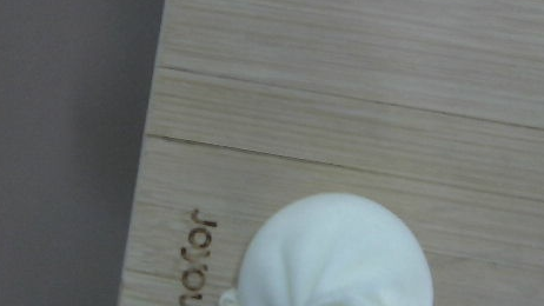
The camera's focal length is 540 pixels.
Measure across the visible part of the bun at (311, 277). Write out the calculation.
Actual span ≈ 5.7 cm
Edge pixels: (238, 277), (431, 277)
Span in pixels = 431 − 238 = 193 px
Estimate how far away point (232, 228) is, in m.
0.181
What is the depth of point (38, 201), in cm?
19.6
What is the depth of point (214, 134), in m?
0.180
